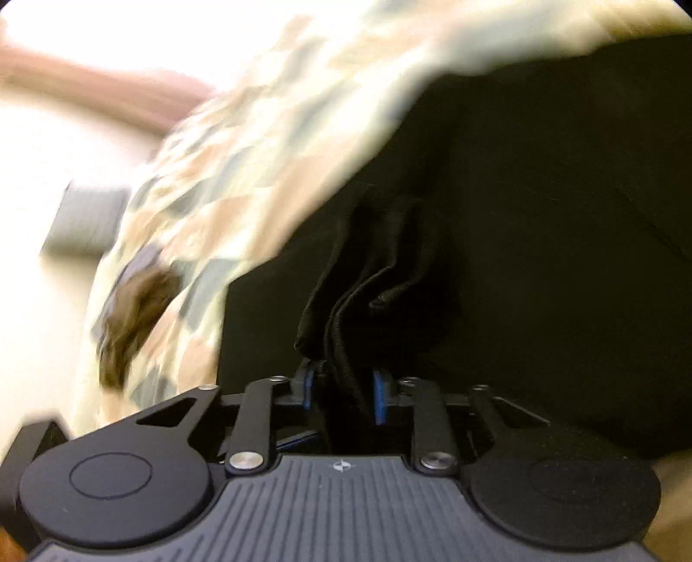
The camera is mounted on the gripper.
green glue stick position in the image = not in view
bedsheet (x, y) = (x=259, y=129)
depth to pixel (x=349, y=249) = 143mm
